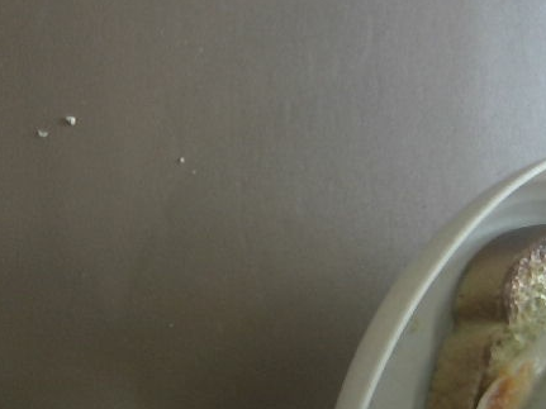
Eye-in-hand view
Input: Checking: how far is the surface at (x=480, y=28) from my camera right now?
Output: Depth: 24.1 centimetres.
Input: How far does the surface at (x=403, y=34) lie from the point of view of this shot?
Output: The depth is 22.3 centimetres.
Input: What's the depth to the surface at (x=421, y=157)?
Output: 22.5 centimetres, roughly.
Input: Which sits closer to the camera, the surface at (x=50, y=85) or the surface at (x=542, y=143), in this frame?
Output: The surface at (x=50, y=85), it seems.
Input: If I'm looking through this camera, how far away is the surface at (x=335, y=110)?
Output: I'd say 20.9 centimetres.
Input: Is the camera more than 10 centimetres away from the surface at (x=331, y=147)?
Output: Yes
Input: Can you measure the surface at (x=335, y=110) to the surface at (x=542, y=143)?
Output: My estimate is 10.6 centimetres.
